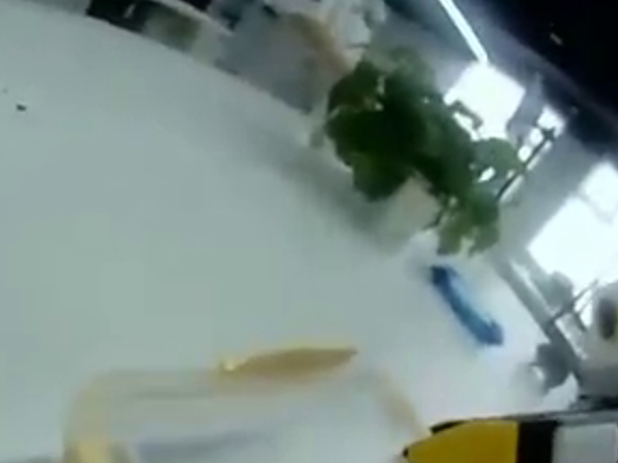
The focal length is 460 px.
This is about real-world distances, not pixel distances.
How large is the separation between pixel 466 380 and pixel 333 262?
0.239 metres

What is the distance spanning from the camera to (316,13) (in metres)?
1.345

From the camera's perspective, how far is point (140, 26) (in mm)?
2822

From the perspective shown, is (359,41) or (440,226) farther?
(359,41)

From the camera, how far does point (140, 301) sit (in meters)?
0.267

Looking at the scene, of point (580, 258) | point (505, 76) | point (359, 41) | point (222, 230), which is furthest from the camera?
point (505, 76)

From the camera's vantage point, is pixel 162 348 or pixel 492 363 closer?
pixel 162 348

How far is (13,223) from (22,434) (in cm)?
15.1

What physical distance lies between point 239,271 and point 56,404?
218 mm

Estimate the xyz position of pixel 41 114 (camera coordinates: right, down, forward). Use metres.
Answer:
(-0.252, -0.128, 0.387)

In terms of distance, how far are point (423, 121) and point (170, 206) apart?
42.3 centimetres

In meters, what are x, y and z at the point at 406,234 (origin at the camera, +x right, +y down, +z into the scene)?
(0.155, 0.001, 0.712)

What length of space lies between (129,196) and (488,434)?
32.1 cm

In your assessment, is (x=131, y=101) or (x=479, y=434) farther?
(x=131, y=101)

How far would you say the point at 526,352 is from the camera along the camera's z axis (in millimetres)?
1046

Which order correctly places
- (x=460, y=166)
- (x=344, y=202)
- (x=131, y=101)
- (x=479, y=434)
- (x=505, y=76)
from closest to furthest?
(x=479, y=434) < (x=131, y=101) < (x=460, y=166) < (x=344, y=202) < (x=505, y=76)

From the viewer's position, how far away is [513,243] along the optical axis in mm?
4108

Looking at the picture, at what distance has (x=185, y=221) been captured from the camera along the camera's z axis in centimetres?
38.7

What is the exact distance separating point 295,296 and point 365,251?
0.915 ft

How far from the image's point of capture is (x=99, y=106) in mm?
489

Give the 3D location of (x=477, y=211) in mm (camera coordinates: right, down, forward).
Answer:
(286, -44, 737)

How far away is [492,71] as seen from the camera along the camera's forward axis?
4437 mm

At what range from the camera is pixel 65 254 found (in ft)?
0.840
